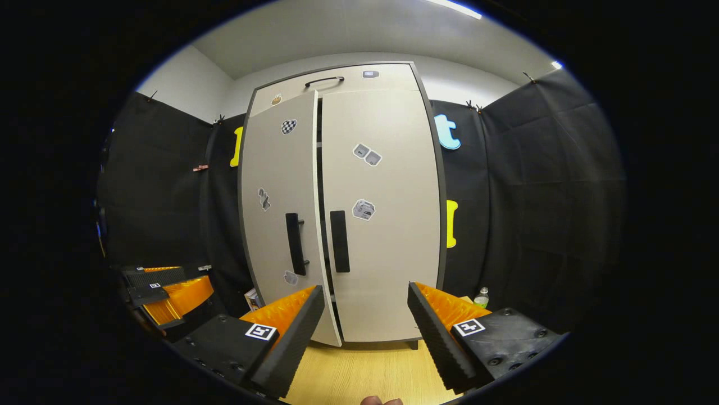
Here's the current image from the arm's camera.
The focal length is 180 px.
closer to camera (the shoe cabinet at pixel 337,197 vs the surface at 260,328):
the surface at 260,328
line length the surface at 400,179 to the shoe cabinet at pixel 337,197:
14.1 centimetres
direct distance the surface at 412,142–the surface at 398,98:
14.7 centimetres
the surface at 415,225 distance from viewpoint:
37.2 centimetres
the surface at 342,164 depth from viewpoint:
37.4 centimetres
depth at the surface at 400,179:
37.1 centimetres
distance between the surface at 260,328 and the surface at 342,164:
35.7 centimetres
